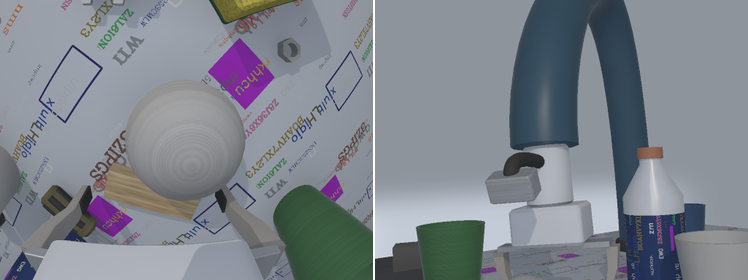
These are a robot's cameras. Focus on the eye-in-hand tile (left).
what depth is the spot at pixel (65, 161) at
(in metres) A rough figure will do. I'd say 0.15 metres.
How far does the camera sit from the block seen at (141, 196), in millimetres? 146 millimetres, roughly.
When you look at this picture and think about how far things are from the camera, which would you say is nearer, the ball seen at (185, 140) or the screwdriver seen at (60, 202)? I'd say the ball.
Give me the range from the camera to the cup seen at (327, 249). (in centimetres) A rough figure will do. It's roughly 10 centimetres from the lens.
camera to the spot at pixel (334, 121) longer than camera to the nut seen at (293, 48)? yes
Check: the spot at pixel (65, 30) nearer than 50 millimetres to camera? no
